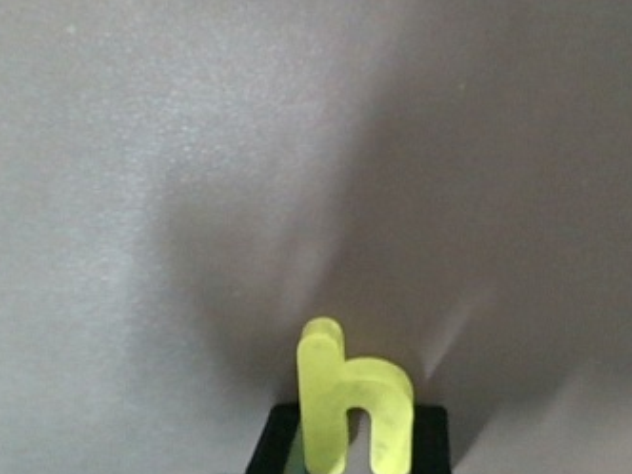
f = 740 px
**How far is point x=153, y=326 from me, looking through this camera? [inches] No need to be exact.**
6

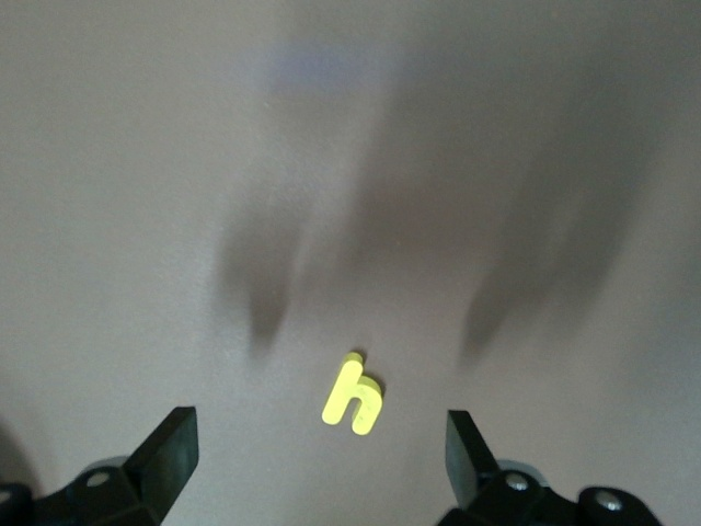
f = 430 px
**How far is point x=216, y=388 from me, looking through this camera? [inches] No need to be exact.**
8

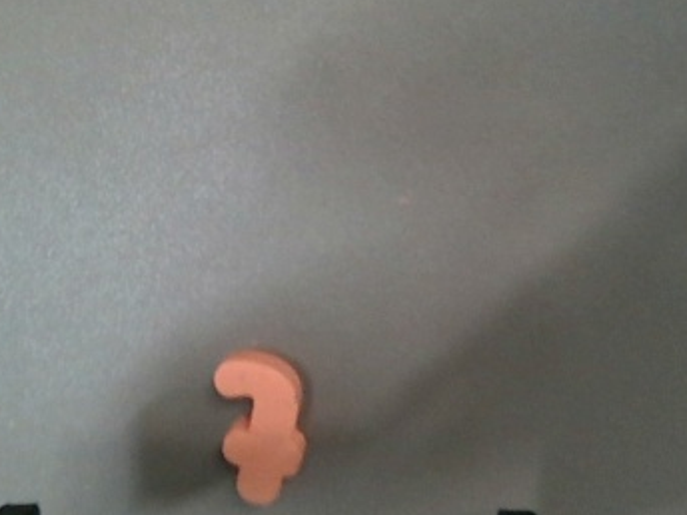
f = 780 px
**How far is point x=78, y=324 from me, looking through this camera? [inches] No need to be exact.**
7

